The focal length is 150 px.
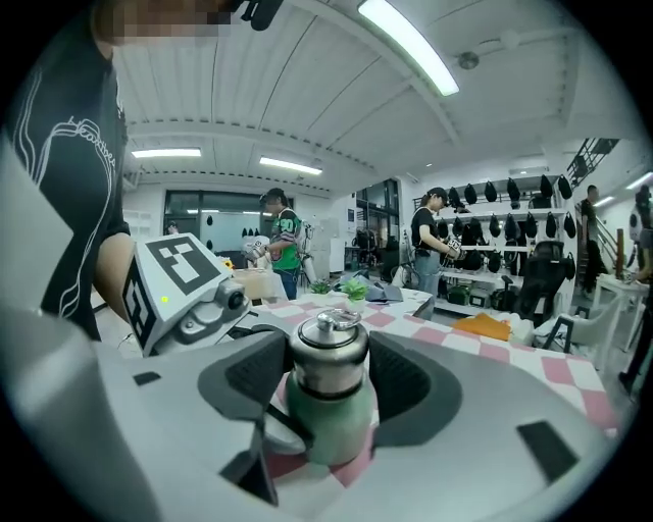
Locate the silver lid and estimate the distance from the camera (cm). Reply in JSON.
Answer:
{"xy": [329, 357], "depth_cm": 7.2}

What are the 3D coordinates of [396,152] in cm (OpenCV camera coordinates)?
(136.8, -205.2, 246.5)

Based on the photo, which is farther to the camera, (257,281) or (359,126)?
(359,126)

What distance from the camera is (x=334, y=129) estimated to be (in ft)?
6.54

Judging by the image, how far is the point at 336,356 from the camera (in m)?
0.07

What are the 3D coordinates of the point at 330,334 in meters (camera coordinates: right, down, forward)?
(0.003, 0.043, 0.081)

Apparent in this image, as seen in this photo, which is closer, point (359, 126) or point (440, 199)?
point (440, 199)

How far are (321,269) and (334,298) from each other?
12.589 feet

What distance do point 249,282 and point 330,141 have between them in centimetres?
257.8

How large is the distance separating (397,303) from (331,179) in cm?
383.9

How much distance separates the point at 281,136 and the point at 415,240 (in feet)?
8.23

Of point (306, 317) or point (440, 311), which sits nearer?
point (306, 317)

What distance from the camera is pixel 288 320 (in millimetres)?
388

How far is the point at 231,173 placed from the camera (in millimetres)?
3108

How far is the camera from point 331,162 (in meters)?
2.69

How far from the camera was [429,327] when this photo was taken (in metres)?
0.31

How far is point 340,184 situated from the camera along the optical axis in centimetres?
409.3

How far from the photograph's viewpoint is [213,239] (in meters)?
3.42
